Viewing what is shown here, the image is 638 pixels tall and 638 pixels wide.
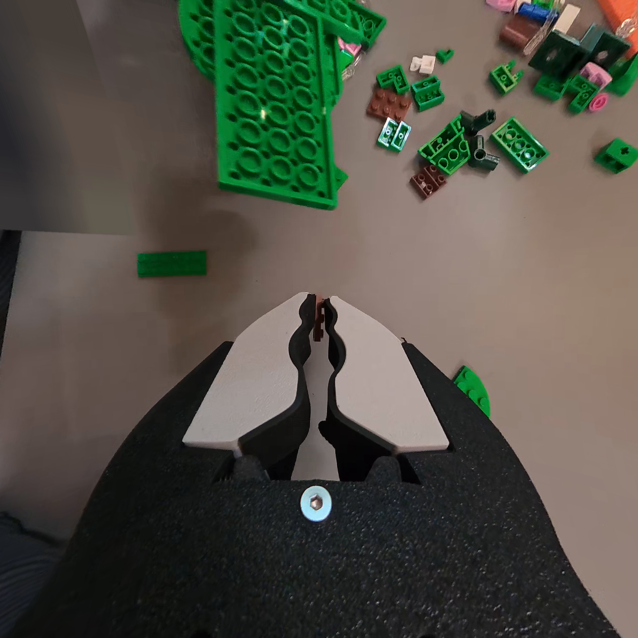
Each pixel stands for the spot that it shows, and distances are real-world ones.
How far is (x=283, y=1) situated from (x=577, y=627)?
0.151 meters

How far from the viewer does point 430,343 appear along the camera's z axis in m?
0.169

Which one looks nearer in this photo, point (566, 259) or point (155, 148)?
point (566, 259)

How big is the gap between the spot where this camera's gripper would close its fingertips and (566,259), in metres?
0.152

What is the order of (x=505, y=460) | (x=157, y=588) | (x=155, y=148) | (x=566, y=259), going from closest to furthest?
(x=157, y=588) < (x=505, y=460) < (x=566, y=259) < (x=155, y=148)

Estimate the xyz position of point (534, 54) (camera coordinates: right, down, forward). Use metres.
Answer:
(0.132, -0.162, 0.164)

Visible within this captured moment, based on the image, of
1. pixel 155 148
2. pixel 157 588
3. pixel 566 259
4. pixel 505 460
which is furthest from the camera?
pixel 155 148

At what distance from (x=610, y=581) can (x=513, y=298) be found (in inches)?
6.82

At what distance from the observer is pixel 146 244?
18.7cm

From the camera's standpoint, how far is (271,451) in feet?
0.226

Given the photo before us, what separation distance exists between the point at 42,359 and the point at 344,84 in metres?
0.284

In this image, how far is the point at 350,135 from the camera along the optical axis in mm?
175

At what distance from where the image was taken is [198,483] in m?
0.056

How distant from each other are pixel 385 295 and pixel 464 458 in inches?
4.77

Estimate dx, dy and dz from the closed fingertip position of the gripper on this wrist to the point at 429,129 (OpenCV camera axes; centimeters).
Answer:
(7.0, -11.1, 2.8)

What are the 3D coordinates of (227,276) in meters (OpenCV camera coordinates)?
(-0.062, -0.029, 0.182)

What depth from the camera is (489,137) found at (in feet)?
0.547

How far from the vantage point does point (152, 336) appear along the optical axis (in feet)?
0.611

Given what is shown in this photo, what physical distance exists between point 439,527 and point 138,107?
27.7cm

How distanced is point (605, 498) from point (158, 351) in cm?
29.4

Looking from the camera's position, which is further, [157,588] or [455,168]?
[455,168]

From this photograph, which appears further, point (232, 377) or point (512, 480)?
point (232, 377)

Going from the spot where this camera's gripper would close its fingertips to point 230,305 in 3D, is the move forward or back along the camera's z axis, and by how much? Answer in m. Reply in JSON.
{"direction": "forward", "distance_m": 0.038}

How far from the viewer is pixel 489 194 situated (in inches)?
6.57

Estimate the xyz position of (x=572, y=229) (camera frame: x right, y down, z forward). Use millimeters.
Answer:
(153, -54, 162)

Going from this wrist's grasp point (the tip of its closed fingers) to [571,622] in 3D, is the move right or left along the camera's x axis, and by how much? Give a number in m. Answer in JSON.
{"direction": "right", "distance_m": 0.036}

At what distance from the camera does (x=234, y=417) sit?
69 mm
